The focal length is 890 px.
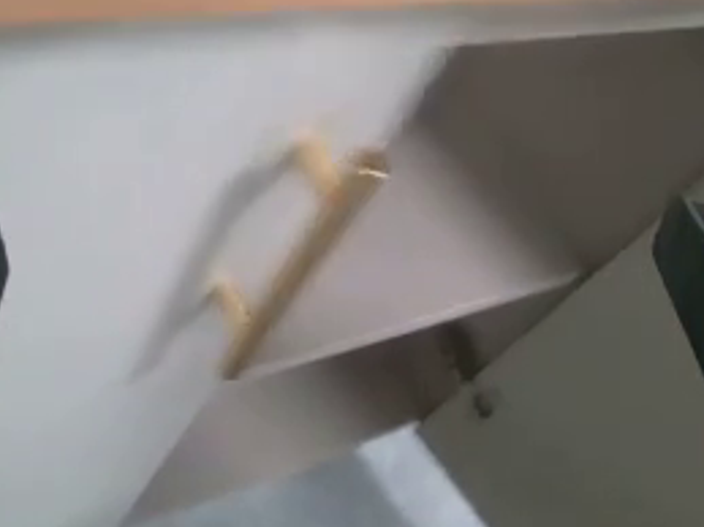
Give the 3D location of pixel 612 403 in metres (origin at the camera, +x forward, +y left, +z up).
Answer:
(0.802, -0.225, -0.123)

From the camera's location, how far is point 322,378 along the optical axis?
918mm

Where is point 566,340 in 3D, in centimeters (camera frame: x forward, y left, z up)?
(82.0, -19.0, -7.0)

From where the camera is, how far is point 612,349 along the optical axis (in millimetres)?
786

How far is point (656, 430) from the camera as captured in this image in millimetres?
777

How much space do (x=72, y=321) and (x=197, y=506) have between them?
19.93 inches

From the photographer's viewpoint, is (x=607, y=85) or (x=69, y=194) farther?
(x=607, y=85)

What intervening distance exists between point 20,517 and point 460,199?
1.370ft

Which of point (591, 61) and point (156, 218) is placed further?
point (591, 61)

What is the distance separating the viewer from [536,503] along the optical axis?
895 millimetres

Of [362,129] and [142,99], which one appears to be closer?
[142,99]

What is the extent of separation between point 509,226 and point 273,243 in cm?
41.4

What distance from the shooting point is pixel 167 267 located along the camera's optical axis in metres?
0.351

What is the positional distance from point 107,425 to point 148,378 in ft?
0.163

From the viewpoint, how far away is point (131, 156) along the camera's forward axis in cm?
27.5

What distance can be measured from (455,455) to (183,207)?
2.274 ft

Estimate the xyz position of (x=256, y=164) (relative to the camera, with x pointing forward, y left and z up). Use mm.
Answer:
(319, 35, 35)

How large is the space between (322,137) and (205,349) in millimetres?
168

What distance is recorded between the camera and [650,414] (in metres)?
0.777

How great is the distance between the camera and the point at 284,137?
311 mm

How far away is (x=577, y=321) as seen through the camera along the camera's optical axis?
804 millimetres

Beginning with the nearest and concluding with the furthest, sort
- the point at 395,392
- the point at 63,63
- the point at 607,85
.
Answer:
the point at 63,63
the point at 607,85
the point at 395,392

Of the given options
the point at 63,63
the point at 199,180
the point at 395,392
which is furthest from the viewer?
the point at 395,392
